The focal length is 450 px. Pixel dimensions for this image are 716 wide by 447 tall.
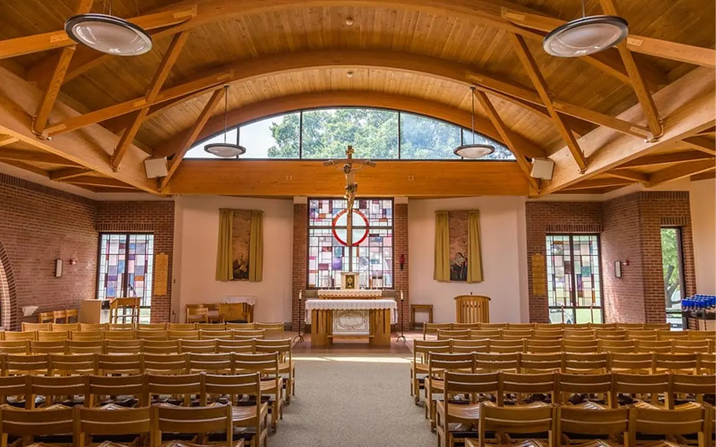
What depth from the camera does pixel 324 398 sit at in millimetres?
5430

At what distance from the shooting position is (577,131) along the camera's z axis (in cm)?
836

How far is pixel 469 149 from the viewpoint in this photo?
7.94 metres

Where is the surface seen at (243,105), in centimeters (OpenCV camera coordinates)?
(-264, -270, 1029)

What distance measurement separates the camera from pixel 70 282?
32.4 ft

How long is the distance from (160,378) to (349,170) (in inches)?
235

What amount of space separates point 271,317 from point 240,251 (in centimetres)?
192

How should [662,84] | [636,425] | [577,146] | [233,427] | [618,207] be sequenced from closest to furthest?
[636,425] < [233,427] < [662,84] < [577,146] < [618,207]

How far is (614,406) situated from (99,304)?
10.00 metres

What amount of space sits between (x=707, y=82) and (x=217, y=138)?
9039mm

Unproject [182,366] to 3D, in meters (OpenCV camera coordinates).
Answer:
(-1.64, 1.33, 4.18)

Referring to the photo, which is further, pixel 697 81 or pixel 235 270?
pixel 235 270

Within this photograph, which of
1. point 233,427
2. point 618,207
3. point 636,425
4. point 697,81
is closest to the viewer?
point 636,425

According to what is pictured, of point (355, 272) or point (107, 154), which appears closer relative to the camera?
point (107, 154)

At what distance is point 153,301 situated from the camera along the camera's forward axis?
1073 centimetres

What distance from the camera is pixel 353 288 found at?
9977 mm

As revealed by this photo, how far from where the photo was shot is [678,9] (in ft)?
17.2

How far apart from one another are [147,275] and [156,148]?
335 centimetres

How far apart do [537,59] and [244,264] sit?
8.28m

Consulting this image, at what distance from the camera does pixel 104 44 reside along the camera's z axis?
12.8 ft

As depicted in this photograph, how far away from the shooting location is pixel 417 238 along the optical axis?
1236 cm

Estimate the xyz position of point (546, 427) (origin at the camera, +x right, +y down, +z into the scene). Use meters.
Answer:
(1.19, 1.29, 2.83)

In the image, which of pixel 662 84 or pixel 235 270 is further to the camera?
pixel 235 270
